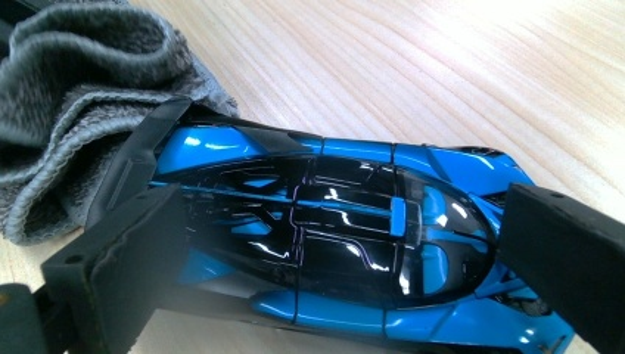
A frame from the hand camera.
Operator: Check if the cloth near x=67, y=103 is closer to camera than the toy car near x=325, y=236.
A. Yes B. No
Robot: B
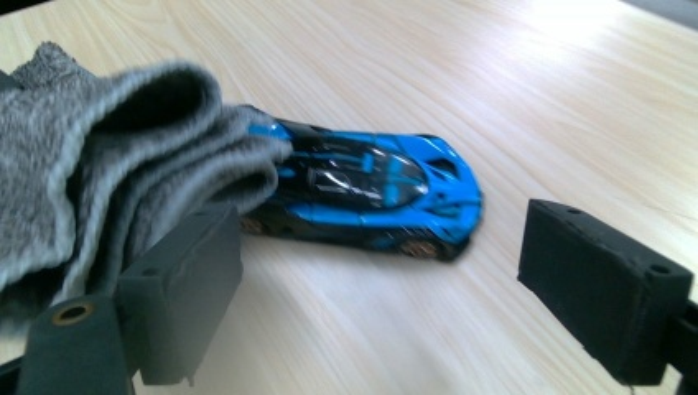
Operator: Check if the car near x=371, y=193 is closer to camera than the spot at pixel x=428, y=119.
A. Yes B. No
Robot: A
